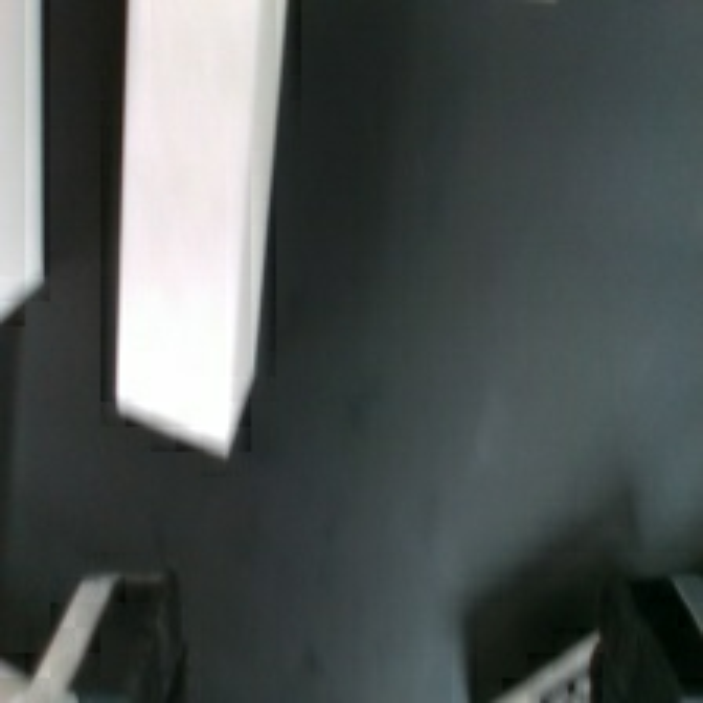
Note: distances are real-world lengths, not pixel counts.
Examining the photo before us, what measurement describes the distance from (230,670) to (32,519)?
80mm

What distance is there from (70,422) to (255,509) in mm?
67

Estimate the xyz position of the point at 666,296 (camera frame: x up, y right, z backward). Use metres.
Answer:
(0.009, 0.096, -0.153)

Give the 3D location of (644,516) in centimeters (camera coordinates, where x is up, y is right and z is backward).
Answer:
(-3.3, 9.8, -16.9)

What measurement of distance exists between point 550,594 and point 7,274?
188 mm

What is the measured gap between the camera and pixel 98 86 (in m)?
0.15

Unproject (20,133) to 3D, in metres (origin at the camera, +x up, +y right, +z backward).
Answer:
(0.035, -0.099, -0.146)

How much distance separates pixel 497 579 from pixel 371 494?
4.8 centimetres

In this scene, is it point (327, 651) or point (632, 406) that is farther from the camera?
point (327, 651)

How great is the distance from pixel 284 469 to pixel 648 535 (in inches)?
4.95

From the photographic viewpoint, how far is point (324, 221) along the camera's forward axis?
6.10 inches

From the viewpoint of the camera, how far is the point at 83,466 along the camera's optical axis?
179 millimetres

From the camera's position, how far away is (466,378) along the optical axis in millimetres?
163

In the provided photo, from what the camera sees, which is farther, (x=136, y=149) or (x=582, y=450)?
(x=582, y=450)

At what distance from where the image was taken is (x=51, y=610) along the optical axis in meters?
0.19

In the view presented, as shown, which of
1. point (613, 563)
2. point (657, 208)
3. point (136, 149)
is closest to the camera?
point (136, 149)

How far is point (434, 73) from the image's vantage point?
0.14 meters

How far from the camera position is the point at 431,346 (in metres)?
0.16

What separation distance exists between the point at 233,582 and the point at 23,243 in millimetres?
94

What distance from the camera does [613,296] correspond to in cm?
15.4

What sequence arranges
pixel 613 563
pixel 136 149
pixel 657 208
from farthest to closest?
pixel 613 563 → pixel 657 208 → pixel 136 149

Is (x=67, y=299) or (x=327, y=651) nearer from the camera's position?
(x=67, y=299)

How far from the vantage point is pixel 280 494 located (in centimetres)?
17.7
